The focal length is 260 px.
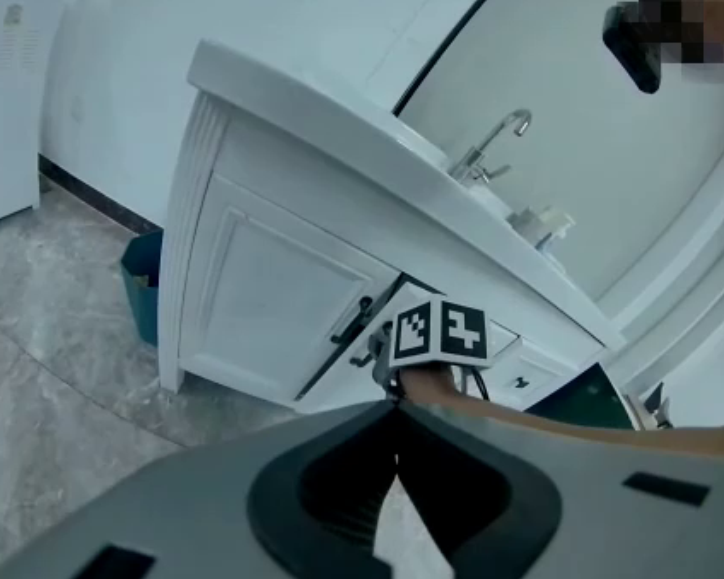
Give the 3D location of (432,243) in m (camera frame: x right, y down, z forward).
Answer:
(0.095, -0.062, 0.332)

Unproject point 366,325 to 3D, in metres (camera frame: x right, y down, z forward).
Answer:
(0.007, 0.059, 0.421)

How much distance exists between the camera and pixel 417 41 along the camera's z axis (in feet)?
1.609

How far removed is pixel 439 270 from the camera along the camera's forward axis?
36.2 cm

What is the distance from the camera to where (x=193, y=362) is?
1.741ft

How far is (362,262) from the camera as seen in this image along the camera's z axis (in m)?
0.360

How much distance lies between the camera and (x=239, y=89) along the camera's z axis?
194mm

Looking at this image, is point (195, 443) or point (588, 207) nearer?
point (195, 443)

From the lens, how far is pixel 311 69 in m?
0.546

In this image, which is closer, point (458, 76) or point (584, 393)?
point (458, 76)

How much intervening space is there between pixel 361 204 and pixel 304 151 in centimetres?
9.0

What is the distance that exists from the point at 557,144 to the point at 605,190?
1.222ft

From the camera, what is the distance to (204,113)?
0.235 m

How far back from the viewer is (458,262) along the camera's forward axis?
350mm

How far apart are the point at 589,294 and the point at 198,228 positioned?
178.1 centimetres

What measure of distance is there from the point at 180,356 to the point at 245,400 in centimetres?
28.4

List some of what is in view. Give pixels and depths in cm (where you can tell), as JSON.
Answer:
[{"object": "faucet", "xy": [475, 156], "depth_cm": 61.1}, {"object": "cabinet", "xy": [267, 287], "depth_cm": 39.7}, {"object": "blue bin", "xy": [142, 284]}]

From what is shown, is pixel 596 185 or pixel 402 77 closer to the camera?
pixel 402 77
